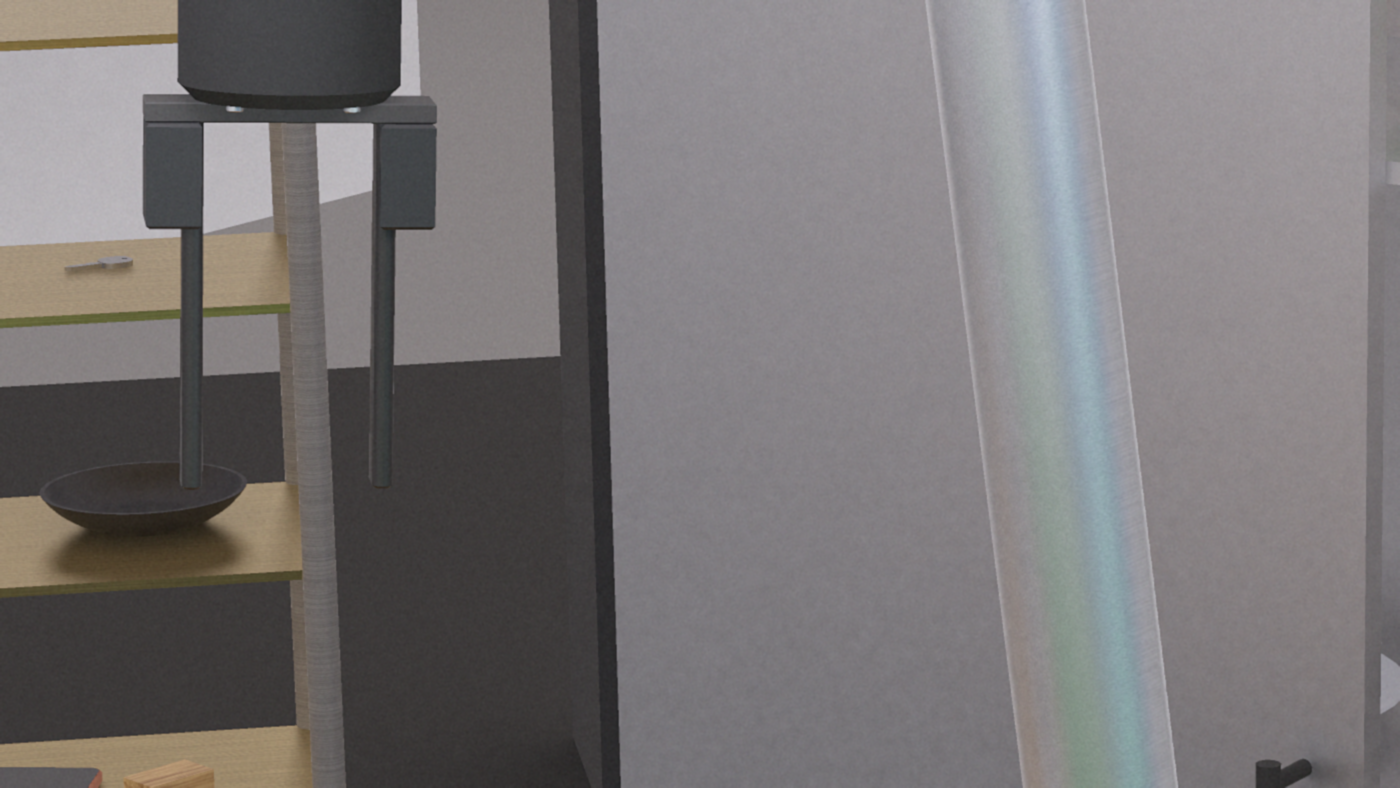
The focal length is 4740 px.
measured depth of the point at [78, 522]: 3.06 metres
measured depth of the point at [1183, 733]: 2.07 metres
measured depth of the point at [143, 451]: 5.42 metres
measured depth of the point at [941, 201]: 2.09 metres
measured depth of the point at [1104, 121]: 2.03 metres
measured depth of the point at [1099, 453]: 1.27 metres
